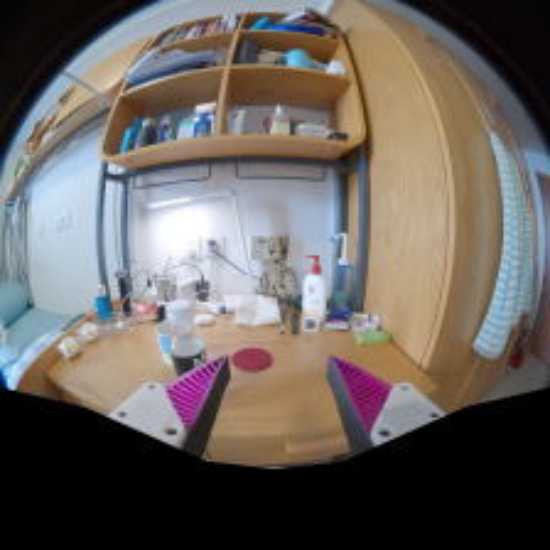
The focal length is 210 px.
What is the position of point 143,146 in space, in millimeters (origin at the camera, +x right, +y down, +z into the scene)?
(-404, -389, 466)

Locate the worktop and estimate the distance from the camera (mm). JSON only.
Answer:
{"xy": [271, 369], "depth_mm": 409}

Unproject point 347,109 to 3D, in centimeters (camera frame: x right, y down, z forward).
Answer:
(23.5, -54.4, 51.8)

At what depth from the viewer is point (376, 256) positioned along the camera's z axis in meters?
0.578

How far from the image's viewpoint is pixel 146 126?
44.8 cm

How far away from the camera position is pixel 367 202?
0.587 meters

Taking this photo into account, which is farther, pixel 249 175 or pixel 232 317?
pixel 249 175

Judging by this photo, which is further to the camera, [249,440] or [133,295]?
[133,295]

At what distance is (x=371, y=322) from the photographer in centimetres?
56.1

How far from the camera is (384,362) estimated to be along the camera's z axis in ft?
1.325

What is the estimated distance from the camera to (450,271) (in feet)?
0.972

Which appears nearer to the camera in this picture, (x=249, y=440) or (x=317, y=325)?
(x=249, y=440)

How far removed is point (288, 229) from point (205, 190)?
1.157ft

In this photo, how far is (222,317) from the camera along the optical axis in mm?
656

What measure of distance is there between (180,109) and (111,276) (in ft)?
2.528

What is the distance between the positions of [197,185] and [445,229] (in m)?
0.789

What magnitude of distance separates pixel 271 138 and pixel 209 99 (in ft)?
1.281

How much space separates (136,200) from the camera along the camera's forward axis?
2.312 ft
